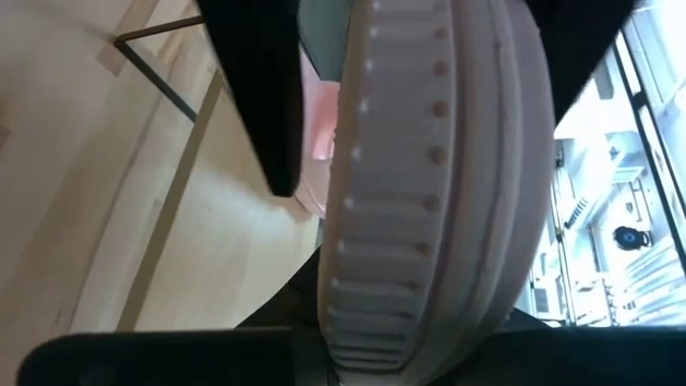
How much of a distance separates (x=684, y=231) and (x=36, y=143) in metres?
2.944

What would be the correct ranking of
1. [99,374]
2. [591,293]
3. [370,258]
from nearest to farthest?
[99,374]
[370,258]
[591,293]

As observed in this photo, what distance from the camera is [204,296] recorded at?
0.721 ft

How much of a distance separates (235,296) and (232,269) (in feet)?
0.060

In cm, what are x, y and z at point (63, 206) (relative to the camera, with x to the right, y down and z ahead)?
(-22.3, 1.1, 28.2)

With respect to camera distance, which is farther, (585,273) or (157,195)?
(585,273)

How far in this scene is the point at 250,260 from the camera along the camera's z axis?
0.881 ft

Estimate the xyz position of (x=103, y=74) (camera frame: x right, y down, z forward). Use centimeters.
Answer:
(-21.7, -10.7, 31.8)

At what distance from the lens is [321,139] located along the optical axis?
0.321 metres

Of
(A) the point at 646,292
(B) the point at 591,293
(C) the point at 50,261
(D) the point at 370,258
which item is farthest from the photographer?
(B) the point at 591,293

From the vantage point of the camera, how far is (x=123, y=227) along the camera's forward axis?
332 mm

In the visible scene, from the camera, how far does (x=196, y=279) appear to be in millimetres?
214

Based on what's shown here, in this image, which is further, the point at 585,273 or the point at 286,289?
the point at 585,273

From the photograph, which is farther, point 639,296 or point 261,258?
point 639,296

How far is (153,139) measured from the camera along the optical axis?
367mm

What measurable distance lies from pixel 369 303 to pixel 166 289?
0.169 metres

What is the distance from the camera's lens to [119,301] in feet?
1.063

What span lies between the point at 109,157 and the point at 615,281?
4.466 metres

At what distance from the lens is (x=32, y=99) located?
264mm

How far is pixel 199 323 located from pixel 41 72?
9.12 inches

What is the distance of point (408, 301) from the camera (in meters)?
0.061

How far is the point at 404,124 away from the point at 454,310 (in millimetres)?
33

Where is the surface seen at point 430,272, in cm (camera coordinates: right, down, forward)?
(1.5, 1.3, 6.0)
